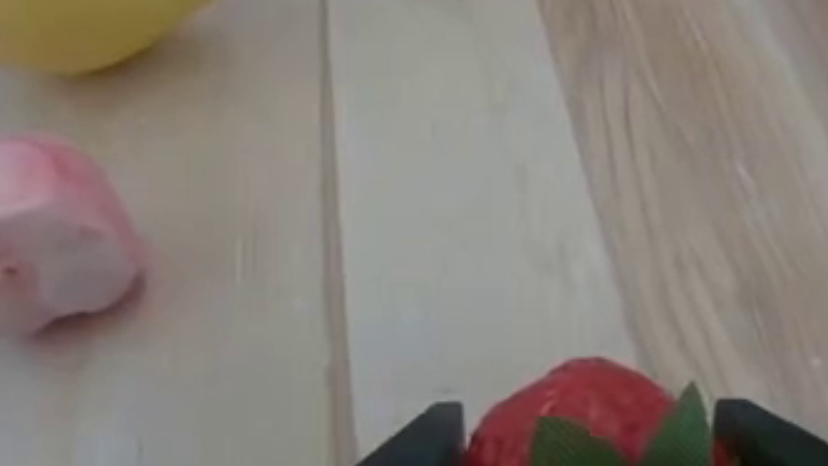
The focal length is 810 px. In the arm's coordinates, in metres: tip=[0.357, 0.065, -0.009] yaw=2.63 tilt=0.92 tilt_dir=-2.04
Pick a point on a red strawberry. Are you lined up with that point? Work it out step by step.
Red strawberry: pixel (571, 425)
Where the gripper would land if lowered straight down: (593, 429)
Offset right in the picture ~ -0.003 m
Offset up in the picture ~ -0.010 m
Picture right, in the arm's axes = (cos(yaw), sin(yaw)) = (cos(2.63), sin(2.63)) = (-0.872, 0.490)
Picture up, in the arm's axes = (-sin(yaw), cos(yaw)) = (-0.490, -0.872)
Move = offset right * picture right + offset up * picture up = -0.003 * (-0.872, 0.490) + (-0.010) * (-0.490, -0.872) = (0.008, 0.007) m
Goal = tip + move = (0.357, 0.065) + (0.008, 0.007) = (0.365, 0.072) m
Length of the move = sqrt(0.008**2 + 0.007**2) = 0.011 m
Lined up (within 0.02 m)? 0.011 < 0.02, so yes
